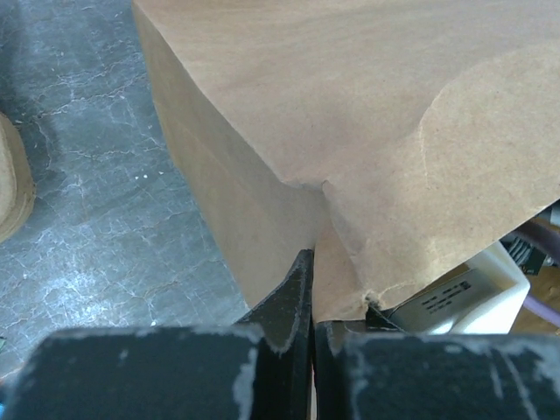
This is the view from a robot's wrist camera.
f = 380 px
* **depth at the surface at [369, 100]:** 11.2cm
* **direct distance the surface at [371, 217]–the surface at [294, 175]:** 2.7cm
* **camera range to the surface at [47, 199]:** 33.1cm
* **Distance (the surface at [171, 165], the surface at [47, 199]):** 10.1cm
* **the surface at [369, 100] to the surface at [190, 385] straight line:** 10.0cm
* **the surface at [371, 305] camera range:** 8.4cm
